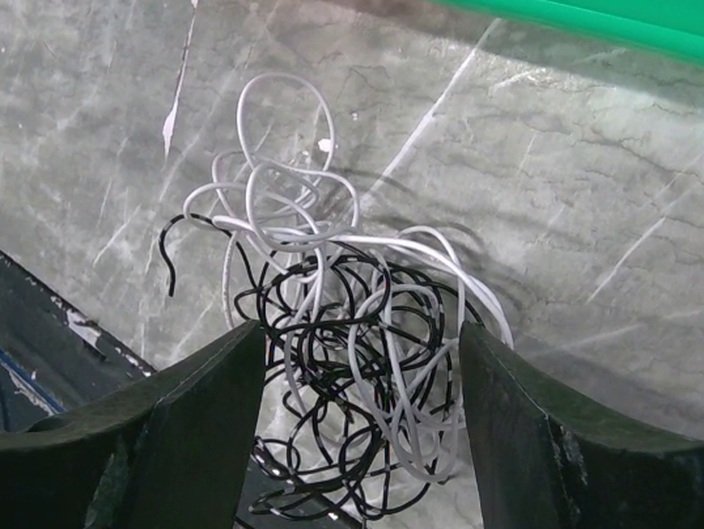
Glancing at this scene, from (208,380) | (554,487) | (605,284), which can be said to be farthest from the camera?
(605,284)

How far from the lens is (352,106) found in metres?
0.18

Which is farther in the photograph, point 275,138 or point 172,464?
point 275,138

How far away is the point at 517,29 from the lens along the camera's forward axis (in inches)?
5.99

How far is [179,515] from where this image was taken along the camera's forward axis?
0.287ft

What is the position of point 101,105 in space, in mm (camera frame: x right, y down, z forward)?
(-124, -79, 262)

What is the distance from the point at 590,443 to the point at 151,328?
237 mm

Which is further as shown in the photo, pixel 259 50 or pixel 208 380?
pixel 259 50

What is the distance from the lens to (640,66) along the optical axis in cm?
13.6

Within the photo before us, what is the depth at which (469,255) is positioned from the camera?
16.8 cm

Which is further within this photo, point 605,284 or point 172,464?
point 605,284

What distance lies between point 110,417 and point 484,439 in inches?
2.92

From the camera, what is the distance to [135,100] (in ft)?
0.81

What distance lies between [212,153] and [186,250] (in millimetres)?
47

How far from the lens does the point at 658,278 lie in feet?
0.45

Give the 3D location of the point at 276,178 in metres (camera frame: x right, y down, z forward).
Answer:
(-0.029, -0.034, 0.206)

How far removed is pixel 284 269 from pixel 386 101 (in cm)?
7.0

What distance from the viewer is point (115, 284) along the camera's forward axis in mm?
271

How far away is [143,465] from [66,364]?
0.874 ft

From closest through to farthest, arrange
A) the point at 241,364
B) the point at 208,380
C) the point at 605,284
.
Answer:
the point at 208,380 → the point at 241,364 → the point at 605,284

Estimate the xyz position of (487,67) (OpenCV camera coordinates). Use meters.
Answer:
(0.042, -0.061, 0.158)

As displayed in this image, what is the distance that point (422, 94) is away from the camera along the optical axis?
17.1 centimetres

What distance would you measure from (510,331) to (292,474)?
0.11 metres
